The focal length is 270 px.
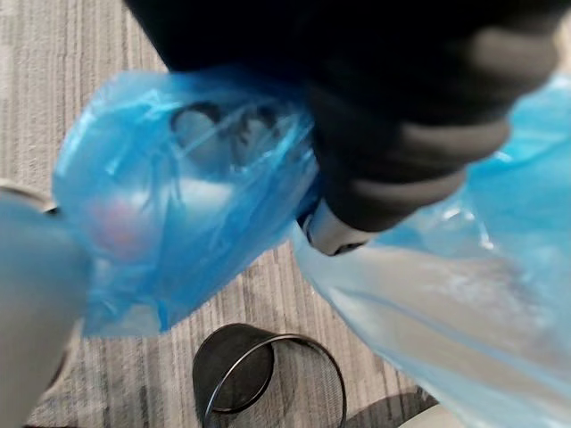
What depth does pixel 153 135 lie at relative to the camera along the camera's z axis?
7.9cm

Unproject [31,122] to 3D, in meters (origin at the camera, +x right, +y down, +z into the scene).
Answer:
(-0.463, -0.178, 0.474)

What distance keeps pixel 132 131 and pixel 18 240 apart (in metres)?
0.068

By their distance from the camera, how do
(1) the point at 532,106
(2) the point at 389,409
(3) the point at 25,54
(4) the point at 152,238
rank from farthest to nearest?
(2) the point at 389,409
(3) the point at 25,54
(1) the point at 532,106
(4) the point at 152,238

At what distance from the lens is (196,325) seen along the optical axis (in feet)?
1.857

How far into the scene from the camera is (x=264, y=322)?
2.085ft

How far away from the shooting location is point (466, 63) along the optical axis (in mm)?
46

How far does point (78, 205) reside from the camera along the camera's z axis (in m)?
0.091

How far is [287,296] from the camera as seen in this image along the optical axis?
67.2 cm

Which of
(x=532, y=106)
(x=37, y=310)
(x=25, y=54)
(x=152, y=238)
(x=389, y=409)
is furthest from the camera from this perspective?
(x=389, y=409)

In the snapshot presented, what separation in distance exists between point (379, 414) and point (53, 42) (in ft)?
3.793

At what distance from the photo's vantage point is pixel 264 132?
0.082m

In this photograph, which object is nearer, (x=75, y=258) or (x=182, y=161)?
(x=182, y=161)

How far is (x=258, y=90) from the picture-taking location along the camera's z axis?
7.8cm

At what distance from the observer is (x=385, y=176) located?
0.065 metres

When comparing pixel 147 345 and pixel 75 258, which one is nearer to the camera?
pixel 75 258

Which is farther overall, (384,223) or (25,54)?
(25,54)

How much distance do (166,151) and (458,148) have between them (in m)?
0.077

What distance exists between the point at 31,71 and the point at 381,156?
70.5cm

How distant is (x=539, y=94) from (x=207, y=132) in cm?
20.9

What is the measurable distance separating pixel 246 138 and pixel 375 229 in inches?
1.91

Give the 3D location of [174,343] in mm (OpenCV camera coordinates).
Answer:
(-237, 244, 543)

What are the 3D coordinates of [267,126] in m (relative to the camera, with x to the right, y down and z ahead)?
(-0.008, -0.029, 0.081)
